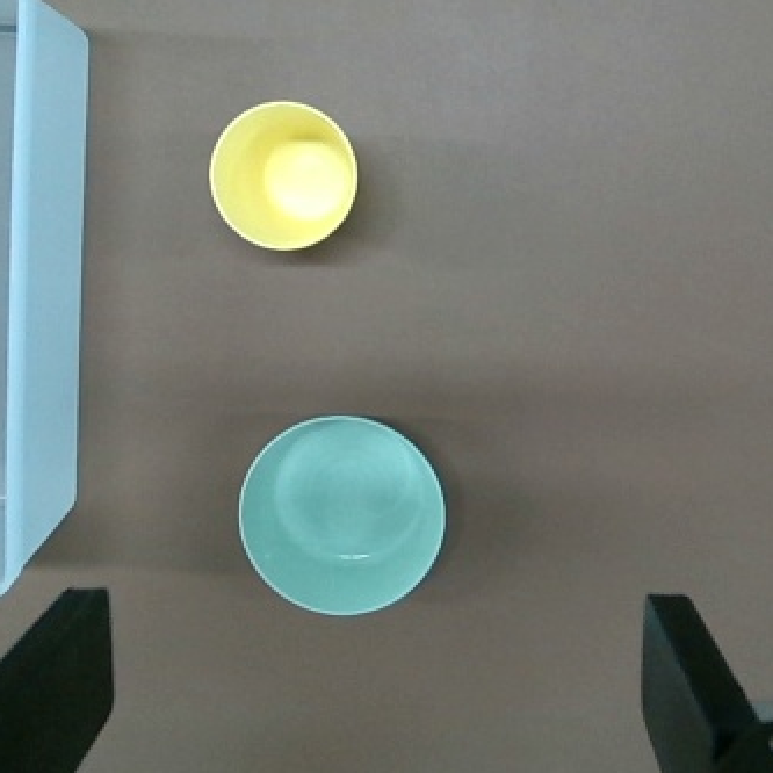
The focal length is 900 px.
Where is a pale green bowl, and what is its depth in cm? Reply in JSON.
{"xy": [342, 495], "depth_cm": 57.1}
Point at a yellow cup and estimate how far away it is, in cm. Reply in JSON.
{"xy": [284, 175], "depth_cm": 54.8}
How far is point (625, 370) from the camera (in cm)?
56.0
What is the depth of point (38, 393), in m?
0.49
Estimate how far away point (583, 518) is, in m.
0.57
